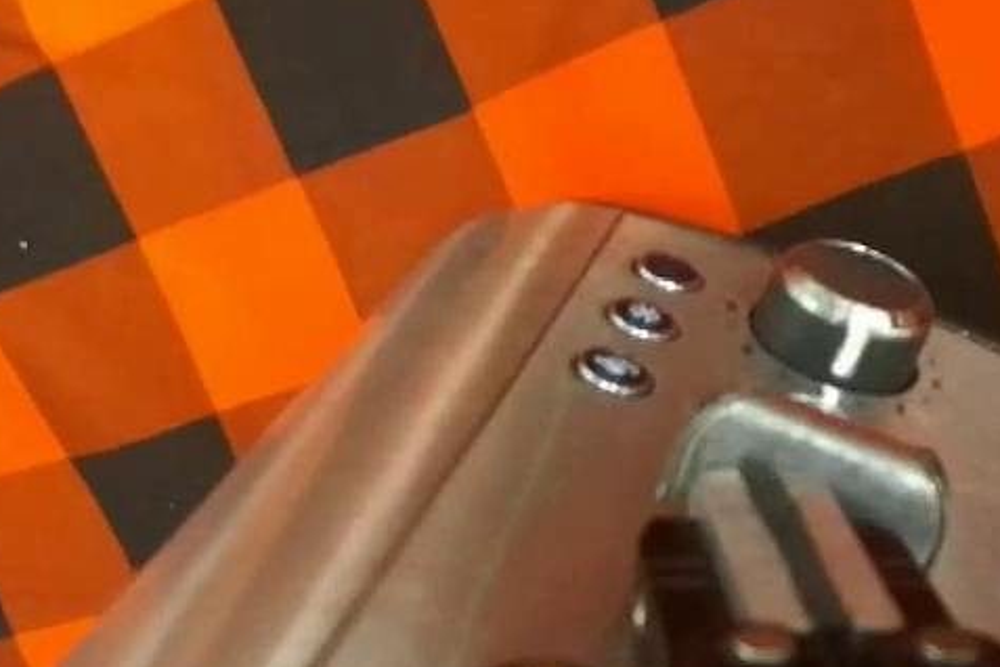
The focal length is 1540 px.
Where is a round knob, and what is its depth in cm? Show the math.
Location: (839, 317)
Opposite edges: (774, 279), (918, 351)
Apparent size = sqrt((918 - 774)^2 + (351 - 279)^2) = 161 px
True size ≈ 2.3 cm
Distance = focal length * true size / apparent size = 1540 * 2.3 / 161 = 22.0 cm
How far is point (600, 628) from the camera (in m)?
0.168
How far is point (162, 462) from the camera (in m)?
0.355
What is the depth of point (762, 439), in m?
0.201
